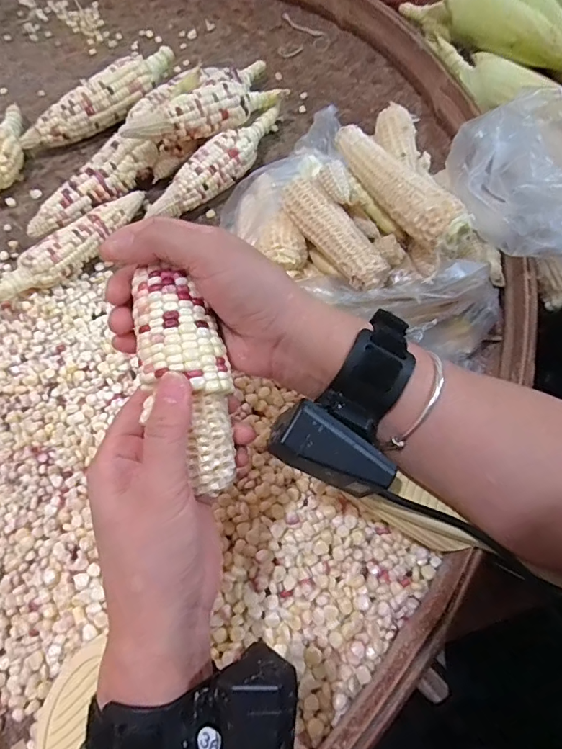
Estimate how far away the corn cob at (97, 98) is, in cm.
59.1
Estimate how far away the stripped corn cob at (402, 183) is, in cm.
36.5
